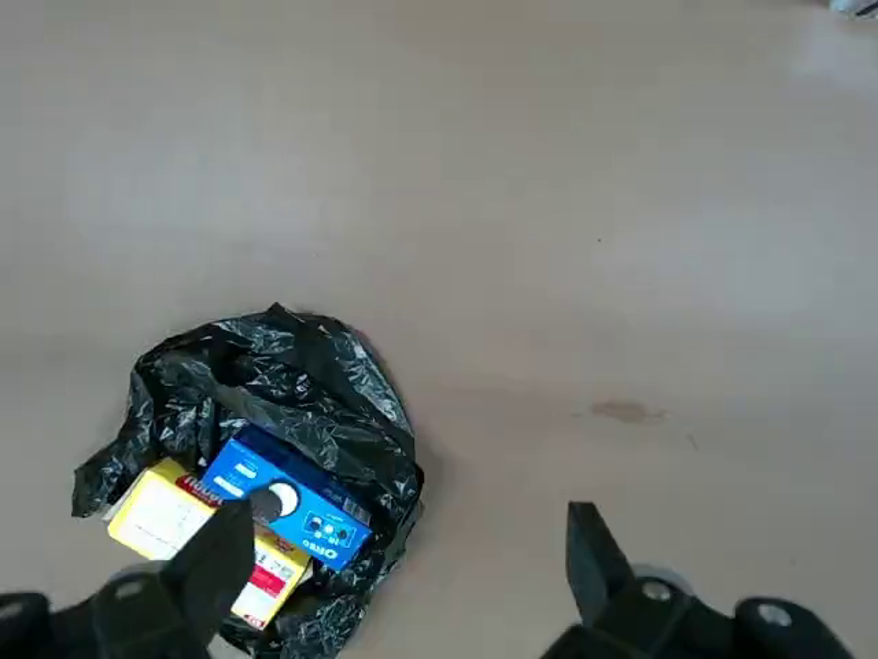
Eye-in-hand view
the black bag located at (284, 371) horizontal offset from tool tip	0.143 meters to the left
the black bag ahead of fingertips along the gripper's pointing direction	0.337 meters
